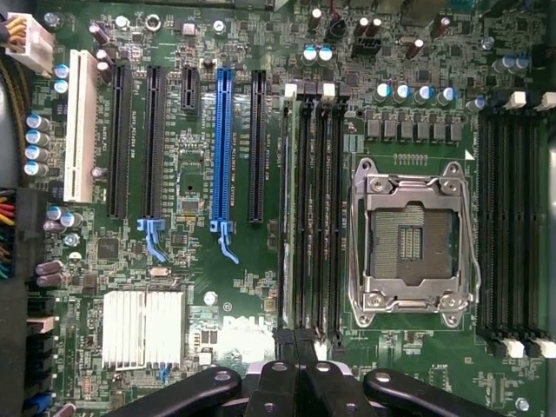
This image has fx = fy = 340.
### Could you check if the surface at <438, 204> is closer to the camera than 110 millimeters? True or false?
false

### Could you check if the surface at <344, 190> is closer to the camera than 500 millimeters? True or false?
true

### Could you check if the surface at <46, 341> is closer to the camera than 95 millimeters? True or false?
false

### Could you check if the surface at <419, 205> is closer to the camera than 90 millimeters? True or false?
false

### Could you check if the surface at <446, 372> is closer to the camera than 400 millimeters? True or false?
true

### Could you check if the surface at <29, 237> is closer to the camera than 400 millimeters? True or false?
true

